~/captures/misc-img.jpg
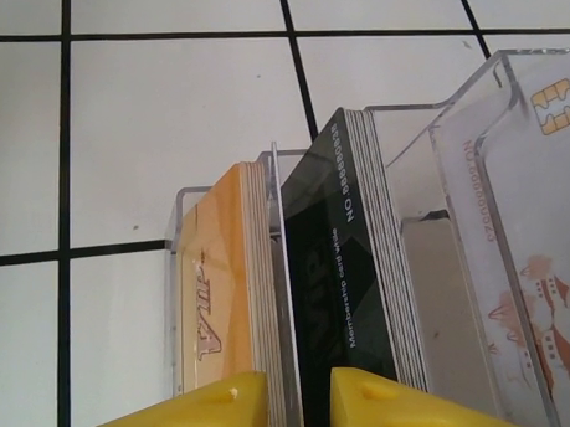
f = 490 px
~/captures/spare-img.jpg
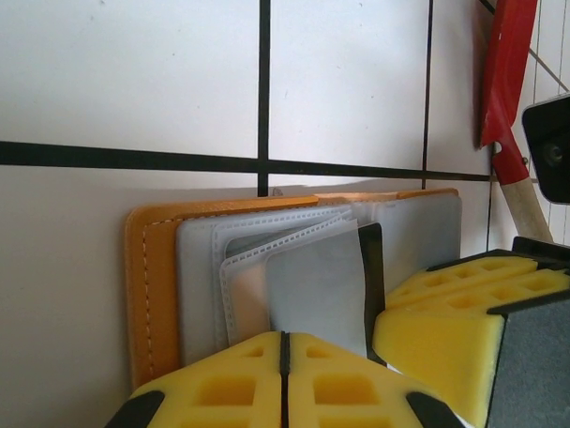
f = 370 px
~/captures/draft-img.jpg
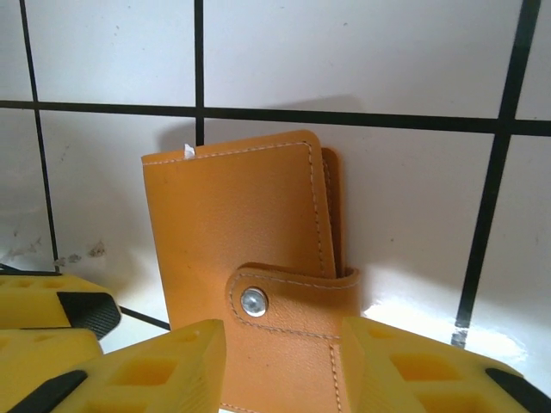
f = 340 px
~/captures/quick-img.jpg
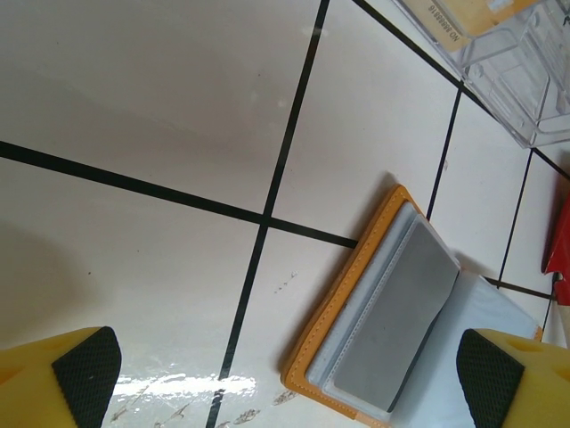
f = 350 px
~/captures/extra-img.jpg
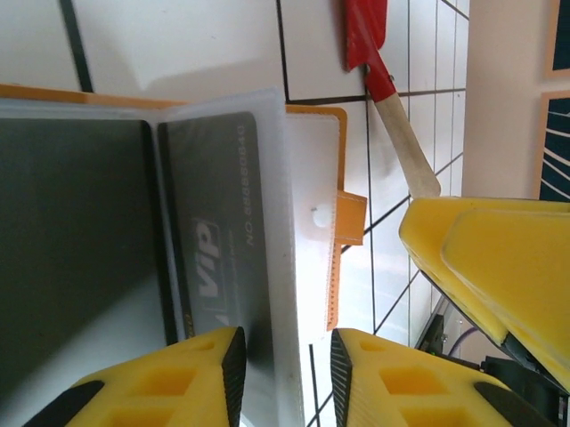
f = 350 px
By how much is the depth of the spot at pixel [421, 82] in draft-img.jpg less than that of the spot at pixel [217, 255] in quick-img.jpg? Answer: 0.031 m
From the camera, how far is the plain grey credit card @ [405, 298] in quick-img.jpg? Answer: roughly 0.174 m
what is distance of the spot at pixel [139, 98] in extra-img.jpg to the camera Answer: roughly 0.112 m
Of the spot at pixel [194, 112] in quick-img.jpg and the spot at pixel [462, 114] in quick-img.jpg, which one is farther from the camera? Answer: the spot at pixel [462, 114] in quick-img.jpg
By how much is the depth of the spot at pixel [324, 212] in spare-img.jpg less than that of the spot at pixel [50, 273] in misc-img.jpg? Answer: 0.057 m
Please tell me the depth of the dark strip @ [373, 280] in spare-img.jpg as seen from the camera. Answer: roughly 0.127 m
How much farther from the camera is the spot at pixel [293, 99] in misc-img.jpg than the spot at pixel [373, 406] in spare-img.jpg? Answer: 0.156 m
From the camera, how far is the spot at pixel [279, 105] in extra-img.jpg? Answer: roughly 0.075 m
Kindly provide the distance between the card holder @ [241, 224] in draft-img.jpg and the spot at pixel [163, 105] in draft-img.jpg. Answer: roughly 0.063 m
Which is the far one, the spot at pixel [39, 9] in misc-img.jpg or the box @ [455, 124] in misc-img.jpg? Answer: the spot at pixel [39, 9] in misc-img.jpg
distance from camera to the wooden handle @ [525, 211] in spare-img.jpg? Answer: roughly 0.234 m
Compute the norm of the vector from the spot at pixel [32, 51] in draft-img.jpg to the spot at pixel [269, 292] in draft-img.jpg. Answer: roughly 0.161 m
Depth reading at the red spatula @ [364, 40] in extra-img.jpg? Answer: roughly 0.227 m
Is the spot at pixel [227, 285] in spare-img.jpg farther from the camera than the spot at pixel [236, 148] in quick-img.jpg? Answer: no
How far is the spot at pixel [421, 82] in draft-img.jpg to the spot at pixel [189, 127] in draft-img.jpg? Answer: roughly 0.084 m
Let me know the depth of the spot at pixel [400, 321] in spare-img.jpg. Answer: roughly 0.123 m
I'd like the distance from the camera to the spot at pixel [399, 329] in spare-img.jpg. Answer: roughly 0.123 m
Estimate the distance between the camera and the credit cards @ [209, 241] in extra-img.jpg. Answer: roughly 0.102 m
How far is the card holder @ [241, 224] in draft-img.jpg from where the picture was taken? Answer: roughly 0.110 m
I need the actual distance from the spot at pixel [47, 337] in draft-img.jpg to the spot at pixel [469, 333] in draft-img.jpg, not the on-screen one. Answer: roughly 0.133 m
